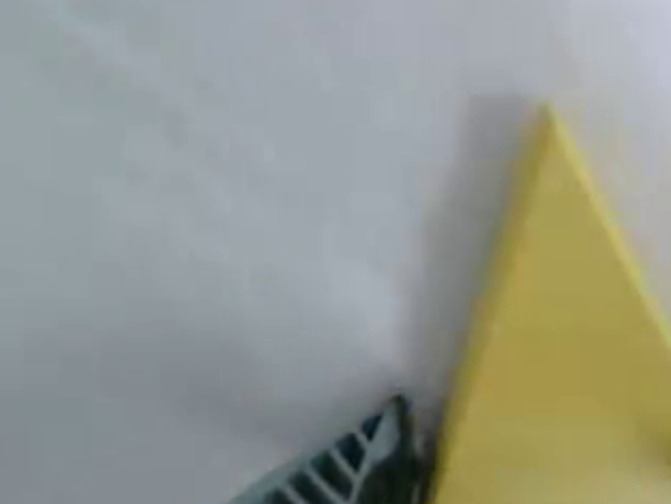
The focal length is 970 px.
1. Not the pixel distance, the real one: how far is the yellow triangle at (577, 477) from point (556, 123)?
Just about 4.6 cm.
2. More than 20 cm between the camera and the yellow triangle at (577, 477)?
no
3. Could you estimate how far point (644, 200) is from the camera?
Roughly 11.0 cm from the viewpoint.
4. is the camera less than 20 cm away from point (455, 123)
yes
